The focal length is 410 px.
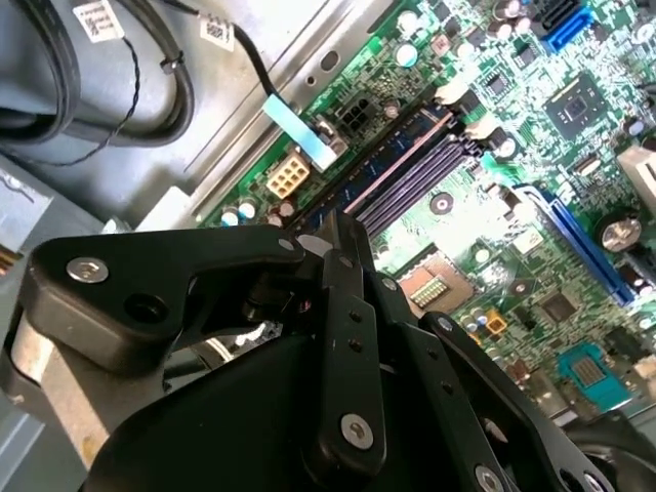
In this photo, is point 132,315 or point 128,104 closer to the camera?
point 132,315

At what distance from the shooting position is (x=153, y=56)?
17.5 cm

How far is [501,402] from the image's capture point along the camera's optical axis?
0.095 metres

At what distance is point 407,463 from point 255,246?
2.35 inches

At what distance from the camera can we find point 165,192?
0.681ft

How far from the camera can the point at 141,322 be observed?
0.066 m

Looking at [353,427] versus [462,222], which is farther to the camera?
[462,222]

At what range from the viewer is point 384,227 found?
20.1cm

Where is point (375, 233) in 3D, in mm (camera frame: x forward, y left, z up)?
(202, -24, 6)

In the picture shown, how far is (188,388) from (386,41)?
153 millimetres

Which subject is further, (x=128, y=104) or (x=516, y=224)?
(x=516, y=224)

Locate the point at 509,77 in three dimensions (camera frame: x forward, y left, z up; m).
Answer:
(0.174, -0.079, 0.073)

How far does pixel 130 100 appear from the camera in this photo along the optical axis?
18.6 centimetres

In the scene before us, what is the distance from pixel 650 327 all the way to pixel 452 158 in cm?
18.2

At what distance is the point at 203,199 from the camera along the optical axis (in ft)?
0.670

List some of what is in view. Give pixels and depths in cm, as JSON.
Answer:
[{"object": "blue ram", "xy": [395, 154], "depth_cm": 16.0}]

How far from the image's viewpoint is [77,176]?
0.201 metres

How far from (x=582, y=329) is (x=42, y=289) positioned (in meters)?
0.279
